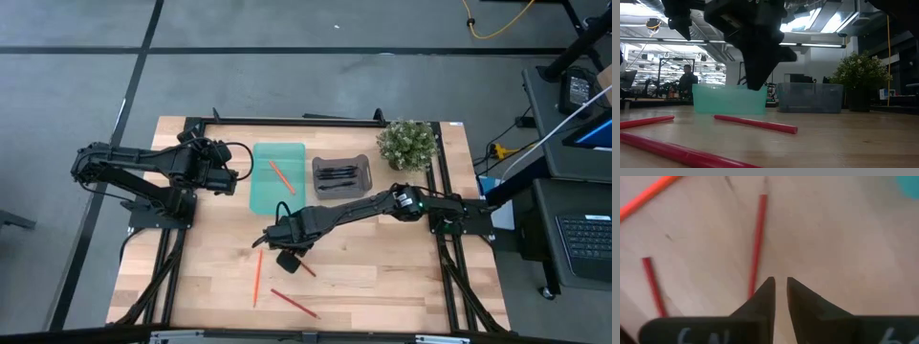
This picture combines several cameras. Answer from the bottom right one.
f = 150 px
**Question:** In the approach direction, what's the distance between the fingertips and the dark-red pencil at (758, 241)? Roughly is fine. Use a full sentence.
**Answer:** Projected onto the approach axis, the distance from the fingertips to the dark-red pencil at (758, 241) comes to 55 millimeters.

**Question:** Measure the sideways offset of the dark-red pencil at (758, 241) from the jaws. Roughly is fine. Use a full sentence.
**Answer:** The side offset from the fingertips to the dark-red pencil at (758, 241) works out to 22 millimeters left.

